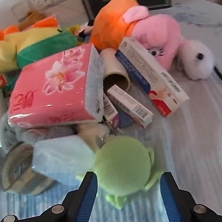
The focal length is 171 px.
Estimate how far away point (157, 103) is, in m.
0.231
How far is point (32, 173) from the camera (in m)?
0.196
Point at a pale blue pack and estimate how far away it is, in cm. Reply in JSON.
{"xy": [61, 157], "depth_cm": 17.1}
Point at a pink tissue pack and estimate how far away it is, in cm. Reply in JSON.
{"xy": [54, 83], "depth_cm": 16.2}
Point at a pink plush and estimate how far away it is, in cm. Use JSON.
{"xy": [157, 34], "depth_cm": 21.9}
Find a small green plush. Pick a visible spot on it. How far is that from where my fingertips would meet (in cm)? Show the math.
Where the fingertips would meet: at (131, 178), depth ≈ 12.9 cm
Small green plush: at (122, 165), depth ≈ 16.0 cm
Forward = object depth − fingertip depth = 16.0 − 12.9 = 3.1 cm
Right of the fingertips ≈ -0.8 cm
Down from the fingertips ≈ -0.4 cm
Straight-line distance = √(forward² + right² + down²) = √(3.1² + (-0.8)² + (-0.4)²) = 3.2 cm
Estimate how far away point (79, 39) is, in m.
0.325
